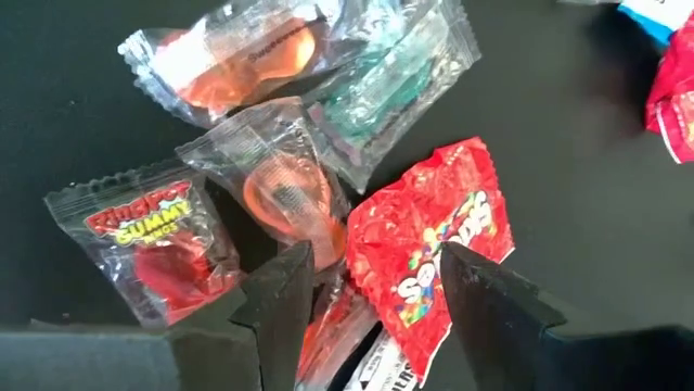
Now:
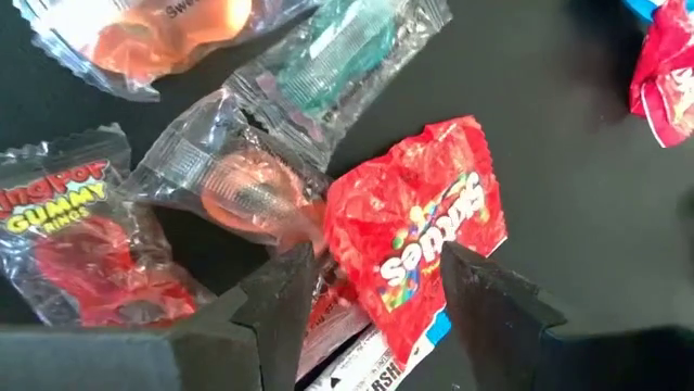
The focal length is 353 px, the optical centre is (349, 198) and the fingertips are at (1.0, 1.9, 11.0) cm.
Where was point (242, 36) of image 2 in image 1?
[303, 73]
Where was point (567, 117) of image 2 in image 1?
[583, 137]
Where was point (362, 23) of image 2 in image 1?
[403, 63]
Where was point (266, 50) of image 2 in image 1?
[320, 85]
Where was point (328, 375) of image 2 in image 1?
[356, 379]
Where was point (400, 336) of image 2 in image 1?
[418, 348]
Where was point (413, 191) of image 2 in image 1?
[425, 214]
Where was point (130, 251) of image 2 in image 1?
[209, 260]
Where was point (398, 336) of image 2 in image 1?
[416, 348]
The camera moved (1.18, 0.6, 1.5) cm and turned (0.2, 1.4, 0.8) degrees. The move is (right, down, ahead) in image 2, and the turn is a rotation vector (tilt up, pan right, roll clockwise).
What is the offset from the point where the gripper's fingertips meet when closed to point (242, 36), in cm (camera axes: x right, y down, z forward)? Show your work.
In image 1: (303, 73)
Lens distortion: small
Without the rotation = (303, 73) rotated by (-0.2, -1.4, -0.8) degrees = (293, 75)
Shift in x = 293 - 242 = 51 px
Pixels from centre = 293 - 349 = -56 px
Depth = (focal length * move right - pixels from centre * move ahead) / shift = (353 * 1.18 - (-56) * 1.5) / 51 = (416.54 - (-84)) / 51 = 500.54 / 51 = 9.8 cm
Right of the camera = (x - centre x) * depth / focal length = (242 - 349) * 9.8 / 353 = -3.0 cm
Down from the camera = (y - centre y) * depth / focal length = (36 - 198) * 9.8 / 353 = -4.5 cm
Offset = (right, down, depth) - fingertips = (-3.0, -4.5, 9.8) - (1.0, 1.9, 11.0) = (-4.0, -6.4, -1.2) cm
If I closed now, would that point be between the fingertips? no
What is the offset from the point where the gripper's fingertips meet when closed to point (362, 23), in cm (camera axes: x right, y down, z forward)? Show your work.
In image 1: (403, 63)
Lens distortion: small
Without the rotation = (403, 63) rotated by (-0.2, -1.4, -0.8) degrees = (392, 64)
Shift in y = 64 - 23 = 41 px
Pixels from centre = 64 - 198 = -134 px
Depth = (focal length * move down - pixels from centre * move ahead) / shift = (353 * 0.6 - (-134) * 1.5) / 41 = (211.8 - (-201)) / 41 = 412.8 / 41 = 10.1 cm
Right of the camera = (x - centre x) * depth / focal length = (362 - 349) * 10.1 / 353 = 0.4 cm
Down from the camera = (y - centre y) * depth / focal length = (23 - 198) * 10.1 / 353 = -5.0 cm
Offset = (right, down, depth) - fingertips = (0.4, -5.0, 10.1) - (1.0, 1.9, 11.0) = (-0.6, -6.9, -0.9) cm
If I closed now, would that point be between the fingertips? no
